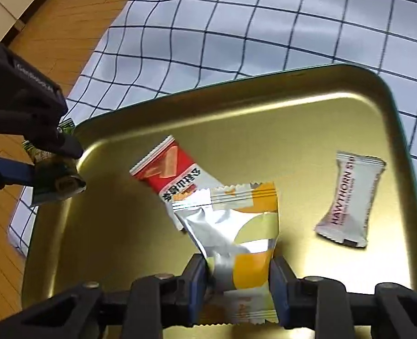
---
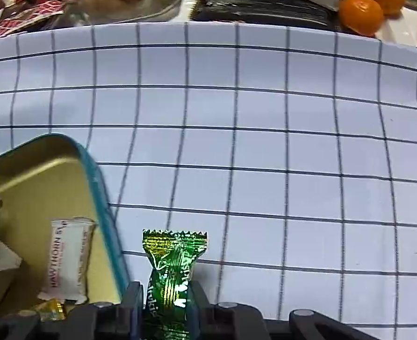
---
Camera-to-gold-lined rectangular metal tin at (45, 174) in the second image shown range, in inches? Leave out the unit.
11.0
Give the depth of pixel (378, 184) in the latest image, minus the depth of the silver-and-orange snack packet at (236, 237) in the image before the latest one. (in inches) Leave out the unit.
4.2
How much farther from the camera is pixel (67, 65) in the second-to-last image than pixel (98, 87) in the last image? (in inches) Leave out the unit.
30.5
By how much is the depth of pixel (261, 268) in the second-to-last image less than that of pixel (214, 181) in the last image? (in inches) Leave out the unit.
5.2
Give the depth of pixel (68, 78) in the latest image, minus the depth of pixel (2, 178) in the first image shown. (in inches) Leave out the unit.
3.1
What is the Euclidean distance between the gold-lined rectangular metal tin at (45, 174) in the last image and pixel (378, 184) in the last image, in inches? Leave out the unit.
10.7
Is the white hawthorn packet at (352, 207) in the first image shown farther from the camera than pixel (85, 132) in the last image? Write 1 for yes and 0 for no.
0
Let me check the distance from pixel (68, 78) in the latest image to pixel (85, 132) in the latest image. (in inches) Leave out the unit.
2.2
